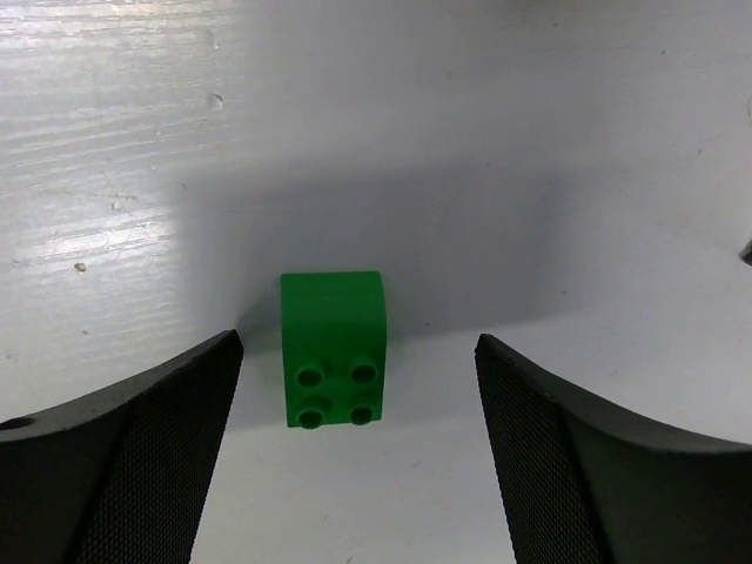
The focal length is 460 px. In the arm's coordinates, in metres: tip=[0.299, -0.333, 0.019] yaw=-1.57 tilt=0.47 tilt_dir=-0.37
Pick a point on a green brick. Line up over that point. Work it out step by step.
Green brick: pixel (331, 321)
Where the gripper would land: (356, 339)
Error right in the image ≈ -0.008 m
Error up in the image ≈ 0.015 m
Image right, in the arm's axes = (cos(yaw), sin(yaw)) = (cos(-1.57), sin(-1.57)) = (0.001, -1.000)
Image up, in the arm's axes = (-sin(yaw), cos(yaw)) = (1.000, 0.001)
Move = error right * image right + error up * image up = -0.008 * (0.001, -1.000) + 0.015 * (1.000, 0.001) = (0.015, 0.008) m
New position = tip + move = (0.299, -0.333) + (0.015, 0.008) = (0.314, -0.325) m
Length of the move = sqrt(0.015^2 + 0.008^2) = 0.017 m
Lined up before moving (within 0.02 m)? 0.017 < 0.02, so yes
